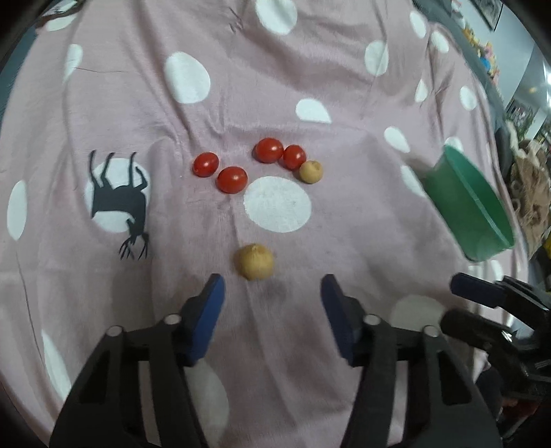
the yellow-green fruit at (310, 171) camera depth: 0.218 metres
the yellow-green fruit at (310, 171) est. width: 0.026 metres
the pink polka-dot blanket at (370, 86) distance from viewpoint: 0.300 metres
